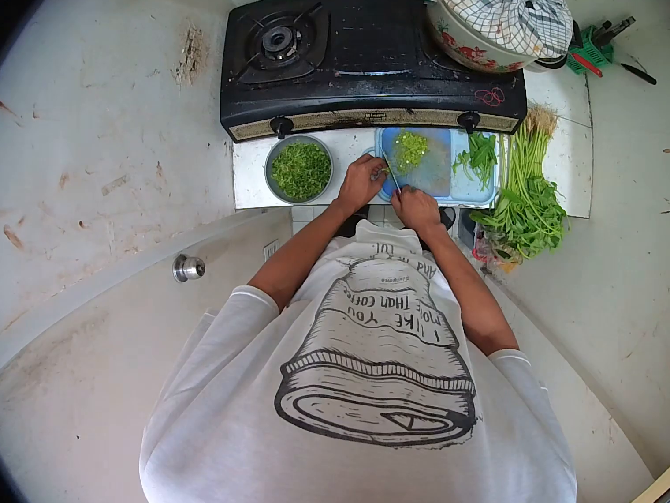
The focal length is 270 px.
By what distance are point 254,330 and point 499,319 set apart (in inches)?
13.94

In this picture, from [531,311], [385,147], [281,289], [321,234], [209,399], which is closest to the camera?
[209,399]

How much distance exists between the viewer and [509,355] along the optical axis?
0.975 feet

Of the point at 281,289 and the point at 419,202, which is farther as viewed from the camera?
the point at 419,202

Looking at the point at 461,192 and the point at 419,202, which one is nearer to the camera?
the point at 419,202

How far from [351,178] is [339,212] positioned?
0.08 metres

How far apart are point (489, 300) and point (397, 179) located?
1.161ft

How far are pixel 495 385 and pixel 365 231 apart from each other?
1.074 feet

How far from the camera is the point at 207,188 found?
1.877ft

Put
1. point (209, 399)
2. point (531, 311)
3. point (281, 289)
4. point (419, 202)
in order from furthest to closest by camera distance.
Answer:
point (531, 311), point (419, 202), point (281, 289), point (209, 399)

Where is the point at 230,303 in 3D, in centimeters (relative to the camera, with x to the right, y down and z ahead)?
(-13.7, 6.5, 32.8)

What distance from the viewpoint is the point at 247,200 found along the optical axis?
70.3 centimetres

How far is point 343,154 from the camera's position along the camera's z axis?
0.64 metres

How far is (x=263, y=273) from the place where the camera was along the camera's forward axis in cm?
41.1

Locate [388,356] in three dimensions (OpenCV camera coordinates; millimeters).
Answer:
(52, 106, 257)

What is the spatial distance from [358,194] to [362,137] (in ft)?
0.60

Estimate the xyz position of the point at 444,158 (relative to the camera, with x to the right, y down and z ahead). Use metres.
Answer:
(0.258, -0.227, 0.587)

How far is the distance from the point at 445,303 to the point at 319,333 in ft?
0.72

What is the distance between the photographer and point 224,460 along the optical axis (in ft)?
0.45

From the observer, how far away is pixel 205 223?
0.58m

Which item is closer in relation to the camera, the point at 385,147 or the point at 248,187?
the point at 385,147

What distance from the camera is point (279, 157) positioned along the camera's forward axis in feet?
2.01

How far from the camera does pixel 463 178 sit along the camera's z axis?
24.03 inches
